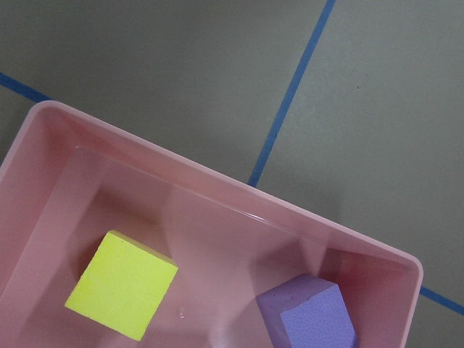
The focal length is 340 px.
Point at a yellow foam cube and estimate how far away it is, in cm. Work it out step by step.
Pixel: (121, 288)
Edge pixels: (87, 266), (159, 304)
Size in pixels = sqrt((159 - 87)^2 + (304 - 266)^2) = 81 px
Actual size: about 6.2 cm
Distance from the camera = focal length * actual size / size in pixels = 340 * 6.2 / 81 = 26.0 cm
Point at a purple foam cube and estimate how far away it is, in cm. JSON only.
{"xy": [303, 311], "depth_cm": 29.6}
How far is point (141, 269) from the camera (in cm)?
26.3
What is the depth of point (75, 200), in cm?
31.0
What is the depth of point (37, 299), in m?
0.295
